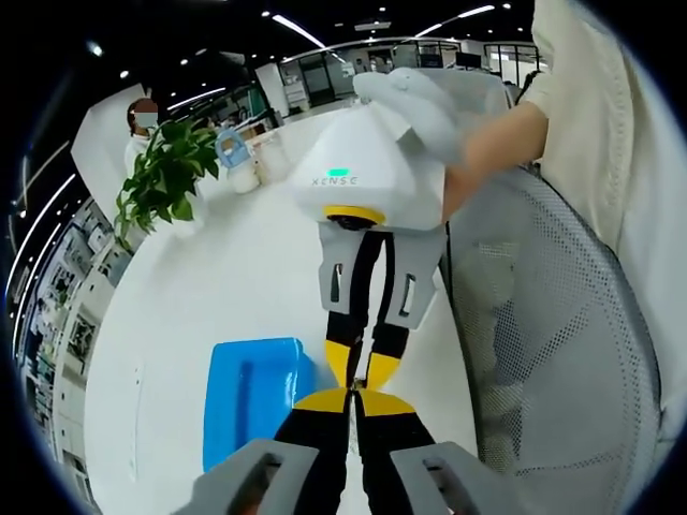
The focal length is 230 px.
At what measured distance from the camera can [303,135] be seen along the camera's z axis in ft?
2.84

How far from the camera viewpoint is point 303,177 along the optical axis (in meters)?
0.08

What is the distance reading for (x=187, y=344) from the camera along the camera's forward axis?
11.80 inches

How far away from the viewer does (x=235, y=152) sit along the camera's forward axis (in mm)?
495

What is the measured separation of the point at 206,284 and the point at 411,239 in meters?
0.42

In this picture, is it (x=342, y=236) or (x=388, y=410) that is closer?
(x=388, y=410)

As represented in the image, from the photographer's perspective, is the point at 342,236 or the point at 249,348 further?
the point at 249,348

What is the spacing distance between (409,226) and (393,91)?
64 mm

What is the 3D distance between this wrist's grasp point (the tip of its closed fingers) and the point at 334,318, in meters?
0.05

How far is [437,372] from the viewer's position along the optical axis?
0.21 m

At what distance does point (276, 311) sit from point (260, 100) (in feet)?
5.98

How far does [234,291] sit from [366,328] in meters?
0.24

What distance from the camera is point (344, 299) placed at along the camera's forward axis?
15.2 cm

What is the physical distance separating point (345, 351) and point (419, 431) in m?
0.10

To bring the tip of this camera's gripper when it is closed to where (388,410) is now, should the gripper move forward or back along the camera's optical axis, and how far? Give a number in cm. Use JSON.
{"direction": "back", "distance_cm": 3.6}

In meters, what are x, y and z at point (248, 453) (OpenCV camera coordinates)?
(-0.031, 0.050, 0.044)

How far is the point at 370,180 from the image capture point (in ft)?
0.24

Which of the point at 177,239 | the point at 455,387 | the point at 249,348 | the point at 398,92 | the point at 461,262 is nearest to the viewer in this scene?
the point at 398,92

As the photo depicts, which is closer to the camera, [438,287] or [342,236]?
[342,236]

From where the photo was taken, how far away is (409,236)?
0.13 metres

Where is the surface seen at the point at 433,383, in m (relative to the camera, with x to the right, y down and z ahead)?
(0.080, 0.110, 0.208)

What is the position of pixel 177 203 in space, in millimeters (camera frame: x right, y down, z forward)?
(-437, -182, 403)

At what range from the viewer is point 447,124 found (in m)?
0.06

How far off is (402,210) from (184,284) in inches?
20.29

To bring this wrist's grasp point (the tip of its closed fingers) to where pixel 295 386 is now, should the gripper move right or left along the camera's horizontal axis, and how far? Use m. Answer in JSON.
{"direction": "left", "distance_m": 0.060}

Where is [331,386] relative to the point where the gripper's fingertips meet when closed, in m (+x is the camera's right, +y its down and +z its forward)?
(-0.031, 0.061, 0.111)

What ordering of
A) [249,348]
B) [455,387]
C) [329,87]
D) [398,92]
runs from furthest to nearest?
[329,87], [249,348], [455,387], [398,92]
